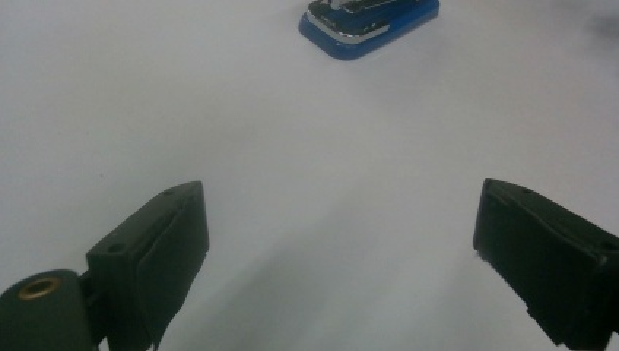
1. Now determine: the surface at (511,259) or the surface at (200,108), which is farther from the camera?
the surface at (200,108)
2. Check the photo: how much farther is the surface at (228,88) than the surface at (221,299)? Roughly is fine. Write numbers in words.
three inches
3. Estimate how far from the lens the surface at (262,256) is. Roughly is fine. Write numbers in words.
six inches
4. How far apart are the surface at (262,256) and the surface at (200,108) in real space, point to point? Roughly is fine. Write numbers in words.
four inches
